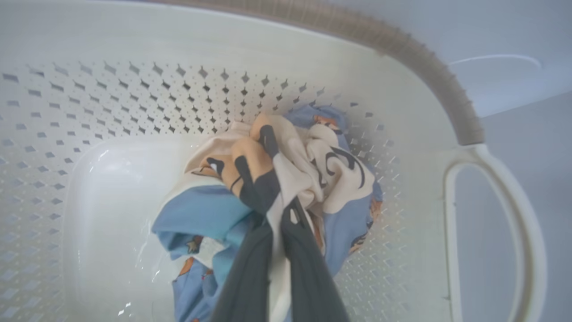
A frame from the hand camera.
A string stretched from the white handle at (481, 154) to the point at (146, 280) would measure 268 mm.
A string stretched from the point at (122, 95) to the point at (439, 198) would measure 215 mm.
A string stretched from the point at (206, 77) to the point at (348, 103) would measure 95 mm.
A string stretched from the point at (136, 263) to the point at (48, 102) would measure 149 mm.
